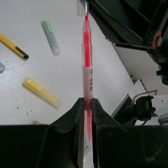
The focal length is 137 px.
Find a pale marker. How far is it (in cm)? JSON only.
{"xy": [50, 32], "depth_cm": 45.4}
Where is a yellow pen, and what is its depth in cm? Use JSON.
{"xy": [9, 43], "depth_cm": 34.7}
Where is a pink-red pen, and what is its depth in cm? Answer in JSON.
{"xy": [87, 63], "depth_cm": 11.9}
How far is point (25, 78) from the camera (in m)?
0.357
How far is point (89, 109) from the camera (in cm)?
13.5
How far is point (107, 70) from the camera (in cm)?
63.5
